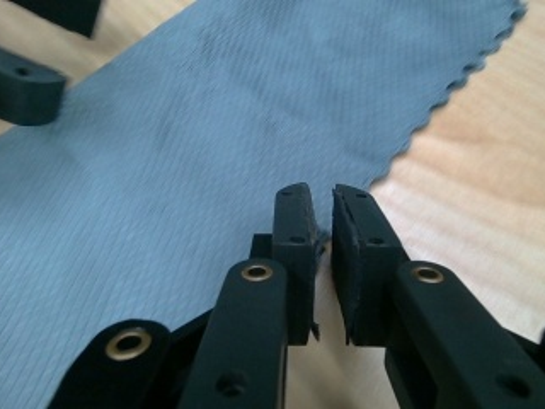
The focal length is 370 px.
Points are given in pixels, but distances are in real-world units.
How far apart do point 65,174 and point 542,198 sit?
165mm

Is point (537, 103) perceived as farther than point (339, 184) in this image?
Yes

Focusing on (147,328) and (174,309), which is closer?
(147,328)

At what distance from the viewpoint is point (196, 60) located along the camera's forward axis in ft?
0.537

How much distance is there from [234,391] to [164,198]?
0.299 ft

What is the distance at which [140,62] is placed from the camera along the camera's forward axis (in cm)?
16.6

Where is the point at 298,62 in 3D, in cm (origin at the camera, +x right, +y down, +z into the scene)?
(1.1, -6.1, 15.8)

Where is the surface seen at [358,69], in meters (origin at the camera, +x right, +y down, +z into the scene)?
(0.036, -0.057, 0.153)

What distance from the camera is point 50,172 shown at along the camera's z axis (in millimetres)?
139

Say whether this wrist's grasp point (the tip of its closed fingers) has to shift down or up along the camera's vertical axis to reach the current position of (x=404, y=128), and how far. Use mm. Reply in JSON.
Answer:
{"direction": "up", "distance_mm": 35}

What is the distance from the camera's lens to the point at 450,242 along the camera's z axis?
112mm

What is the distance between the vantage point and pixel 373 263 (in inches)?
2.81

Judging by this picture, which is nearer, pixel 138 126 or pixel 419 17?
pixel 138 126

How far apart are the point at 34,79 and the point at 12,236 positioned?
0.053 meters

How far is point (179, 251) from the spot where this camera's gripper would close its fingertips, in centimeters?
4.4

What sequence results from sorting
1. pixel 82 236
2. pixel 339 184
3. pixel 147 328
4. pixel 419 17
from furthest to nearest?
1. pixel 419 17
2. pixel 82 236
3. pixel 339 184
4. pixel 147 328

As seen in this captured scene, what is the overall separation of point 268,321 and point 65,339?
0.081 meters

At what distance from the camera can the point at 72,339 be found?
0.108m

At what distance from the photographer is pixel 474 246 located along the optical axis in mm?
110

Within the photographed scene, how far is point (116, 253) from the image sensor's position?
0.394 ft

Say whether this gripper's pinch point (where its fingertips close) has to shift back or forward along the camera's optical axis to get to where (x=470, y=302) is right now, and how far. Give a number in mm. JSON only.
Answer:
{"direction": "back", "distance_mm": 55}

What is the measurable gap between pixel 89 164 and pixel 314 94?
3.51 inches

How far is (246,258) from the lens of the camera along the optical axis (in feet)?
0.371

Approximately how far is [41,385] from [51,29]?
0.163 meters

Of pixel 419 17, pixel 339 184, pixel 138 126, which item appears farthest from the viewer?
pixel 419 17

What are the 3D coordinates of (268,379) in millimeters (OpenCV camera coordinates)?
(0, 21, 45)

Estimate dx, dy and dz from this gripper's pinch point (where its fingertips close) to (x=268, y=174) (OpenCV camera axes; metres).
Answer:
(-0.016, -0.017, 0.017)
